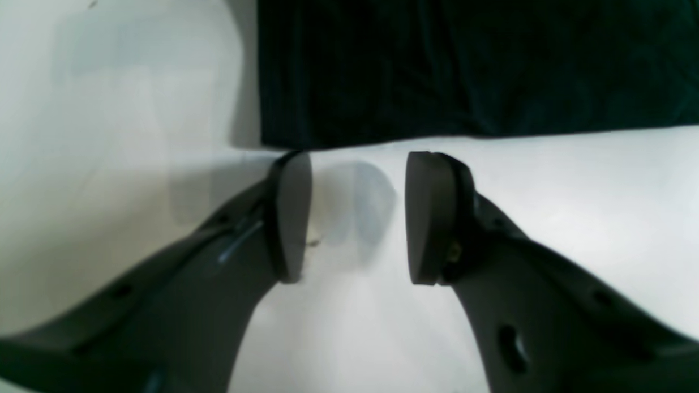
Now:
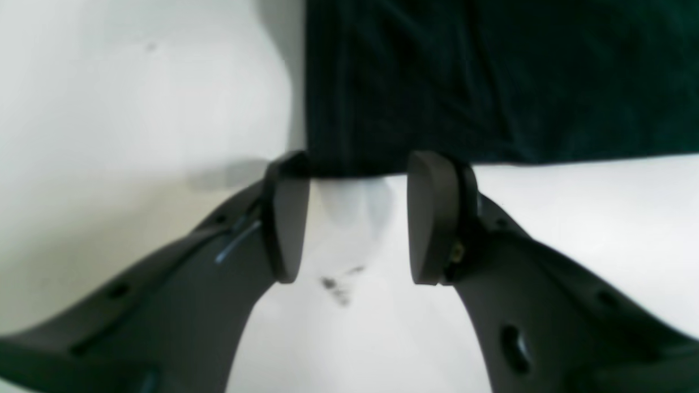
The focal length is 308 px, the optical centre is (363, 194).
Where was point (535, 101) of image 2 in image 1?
[495, 71]
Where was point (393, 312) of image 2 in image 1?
[349, 282]
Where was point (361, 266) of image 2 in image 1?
[317, 237]
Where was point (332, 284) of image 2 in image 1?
hidden
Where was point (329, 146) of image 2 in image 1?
[283, 115]
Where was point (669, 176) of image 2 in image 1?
[628, 148]
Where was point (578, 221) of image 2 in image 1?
[536, 192]
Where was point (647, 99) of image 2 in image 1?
[607, 72]
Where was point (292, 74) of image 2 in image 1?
[246, 45]
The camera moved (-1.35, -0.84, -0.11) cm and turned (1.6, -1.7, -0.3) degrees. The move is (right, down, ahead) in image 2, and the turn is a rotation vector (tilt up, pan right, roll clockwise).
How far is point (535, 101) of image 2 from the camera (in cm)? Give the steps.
In image 1: (495, 71)
Lens distortion: small
With the camera's turn undone = (495, 71) rotated by (-1.6, 1.7, 0.3) degrees = (505, 80)
Disparity in x = 505 - 535 = -30 px
Pixels from centre = 505 - 363 = 142 px
Depth = (focal length * move right - pixels from centre * move ahead) / disparity = (308 * (-1.35) - 142 * (-0.11)) / (-30) = (-415.8 - (-15.62)) / (-30) = -400.18 / (-30) = 13.3 cm
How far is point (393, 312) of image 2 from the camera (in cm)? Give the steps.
In image 1: (349, 282)
Lens distortion: small
With the camera's turn undone = (349, 282) rotated by (-1.6, 1.7, 0.3) degrees = (358, 291)
Disparity in x = 358 - 393 = -35 px
Pixels from centre = 358 - 363 = -5 px
Depth = (focal length * move right - pixels from centre * move ahead) / disparity = (308 * (-1.35) - (-5) * (-0.11)) / (-35) = (-415.8 - 0.55) / (-35) = -416.35 / (-35) = 11.9 cm
